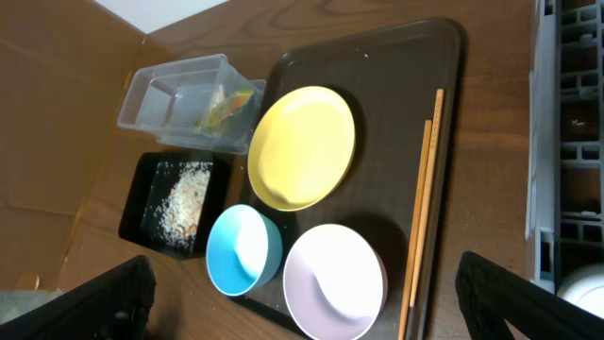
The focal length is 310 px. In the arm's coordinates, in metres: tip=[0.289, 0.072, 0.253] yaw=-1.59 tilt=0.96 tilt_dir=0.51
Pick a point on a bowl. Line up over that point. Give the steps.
Bowl: pixel (243, 249)
Spot straight below the gripper: (458, 283)
Error right in the image ≈ -0.284 m
Error up in the image ≈ 0.047 m
Image right, in the arm's axes = (cos(yaw), sin(yaw)) = (cos(-1.59), sin(-1.59)) = (-0.019, -1.000)
Image up, in the arm's axes = (-sin(yaw), cos(yaw)) = (1.000, -0.019)
Move = error right * image right + error up * image up = -0.284 * (-0.019, -1.000) + 0.047 * (1.000, -0.019) = (0.052, 0.283) m
Goal = tip + move = (0.289, 0.072) + (0.052, 0.283) = (0.341, 0.355) m
Distance to move = sqrt(0.052^2 + 0.283^2) = 0.288 m
Already lined up (within 0.02 m)? 0.288 >= 0.02, so no
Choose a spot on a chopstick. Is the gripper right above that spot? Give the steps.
Chopstick: pixel (428, 122)
Spot straight below the gripper: (458, 283)
Error right in the image ≈ -0.002 m
Error up in the image ≈ 0.172 m
Image right, in the arm's axes = (cos(yaw), sin(yaw)) = (cos(-1.59), sin(-1.59)) = (-0.019, -1.000)
Image up, in the arm's axes = (-sin(yaw), cos(yaw)) = (1.000, -0.019)
Move = error right * image right + error up * image up = -0.002 * (-0.019, -1.000) + 0.172 * (1.000, -0.019) = (0.172, -0.001) m
Goal = tip + move = (0.289, 0.072) + (0.172, -0.001) = (0.461, 0.071) m
Distance to move = sqrt(0.172^2 + (-0.001)^2) = 0.172 m
Lined up (within 0.02 m)? 0.172 >= 0.02, so no
